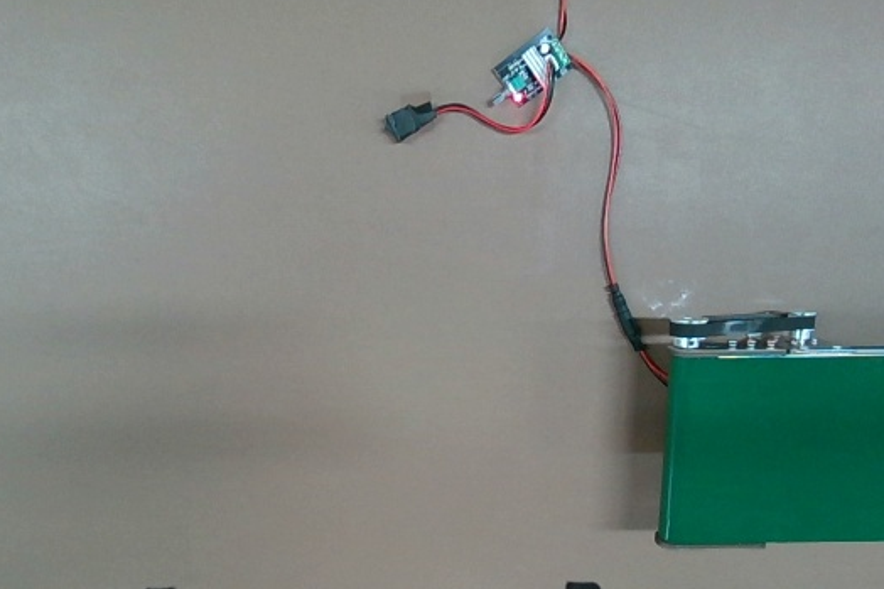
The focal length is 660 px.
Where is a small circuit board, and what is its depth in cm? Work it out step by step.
Position in the image: (525, 71)
Edges: (494, 96), (562, 45)
Apparent span = √((562 − 494)² + (96 − 45)²) = 85 px
Real span ≈ 6.0 cm
Distance from the camera = focal length × real span ÷ apparent span = 660 × 6.0 ÷ 85 = 46.6 cm
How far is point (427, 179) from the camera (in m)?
0.516
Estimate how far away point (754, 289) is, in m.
0.535
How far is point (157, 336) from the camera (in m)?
0.541
